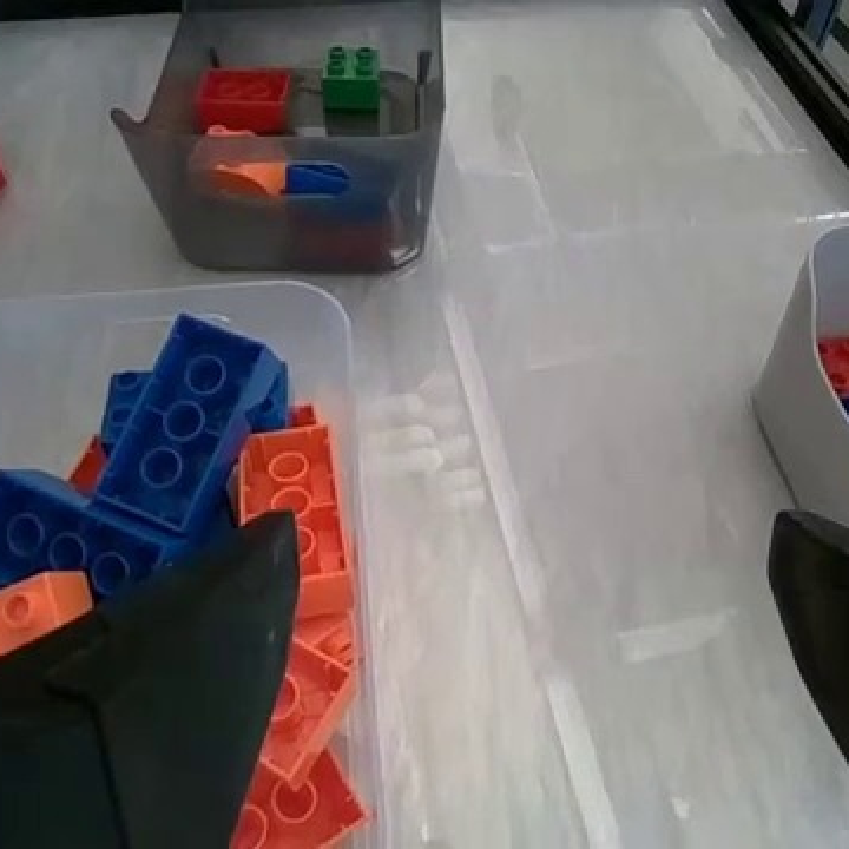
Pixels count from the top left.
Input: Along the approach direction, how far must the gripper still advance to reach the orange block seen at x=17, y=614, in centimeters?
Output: About 8.2 centimeters
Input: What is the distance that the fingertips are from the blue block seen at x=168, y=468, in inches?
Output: About 6.6 inches
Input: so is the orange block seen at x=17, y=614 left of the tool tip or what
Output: Yes
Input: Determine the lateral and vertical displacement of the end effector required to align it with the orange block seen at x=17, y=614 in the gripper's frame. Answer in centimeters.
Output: Left: 13.2 centimeters / down: 6.7 centimeters
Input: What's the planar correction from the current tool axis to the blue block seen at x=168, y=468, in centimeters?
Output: Left: 10.3 centimeters / down: 4.2 centimeters
